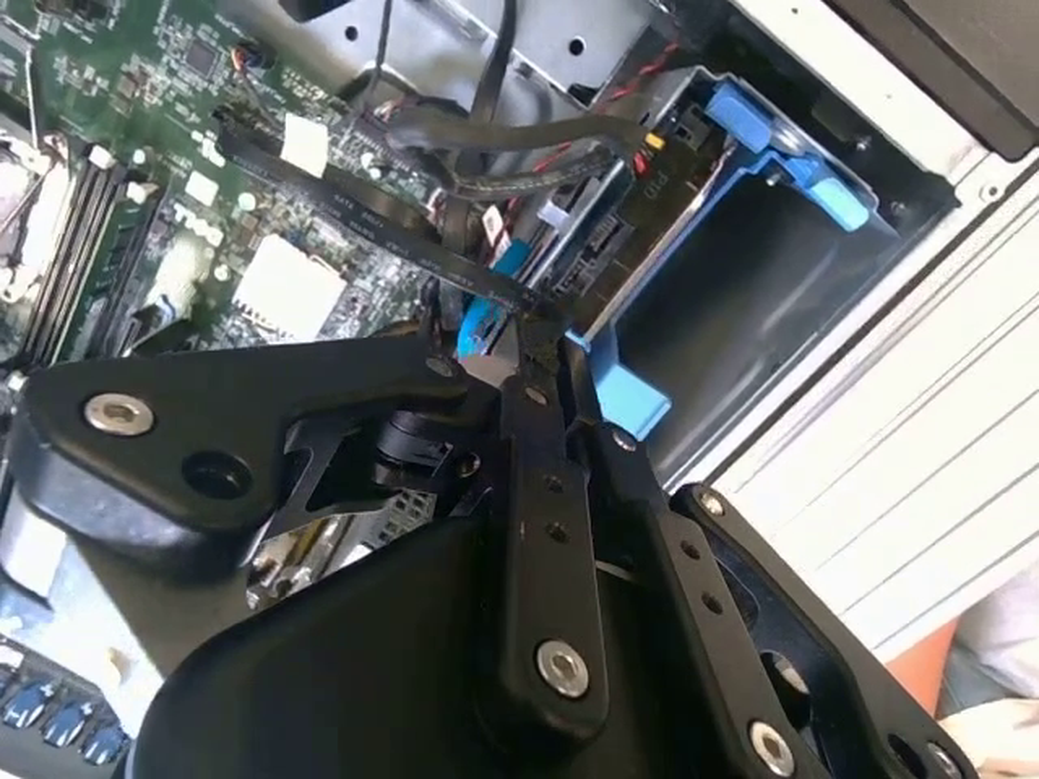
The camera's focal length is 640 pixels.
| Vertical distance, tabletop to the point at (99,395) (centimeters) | 26.0 |
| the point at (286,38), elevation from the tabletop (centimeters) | 0.0 |
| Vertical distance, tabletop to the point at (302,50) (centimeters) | 0.0 |
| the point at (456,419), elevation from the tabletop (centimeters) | 22.6 |
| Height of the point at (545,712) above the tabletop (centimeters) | 28.0 |
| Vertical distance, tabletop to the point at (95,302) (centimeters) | 2.6 |
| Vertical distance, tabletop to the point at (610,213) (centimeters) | 14.4 |
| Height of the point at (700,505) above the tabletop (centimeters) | 22.8 |
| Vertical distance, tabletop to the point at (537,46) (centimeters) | 9.3 |
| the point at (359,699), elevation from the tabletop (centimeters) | 28.0 |
